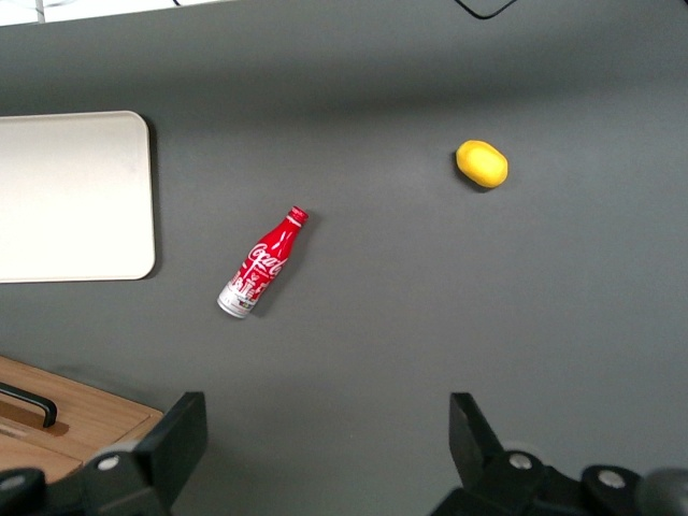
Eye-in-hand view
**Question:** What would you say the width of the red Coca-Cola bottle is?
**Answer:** 0.054 m.

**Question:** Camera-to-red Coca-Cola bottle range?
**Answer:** 0.629 m.

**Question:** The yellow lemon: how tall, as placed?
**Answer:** 0.038 m.

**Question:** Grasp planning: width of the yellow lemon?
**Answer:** 0.056 m.

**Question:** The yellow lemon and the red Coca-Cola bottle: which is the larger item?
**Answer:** The red Coca-Cola bottle.

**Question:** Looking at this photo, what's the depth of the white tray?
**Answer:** 0.676 m.

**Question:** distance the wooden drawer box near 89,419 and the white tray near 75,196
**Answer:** 0.355 m.

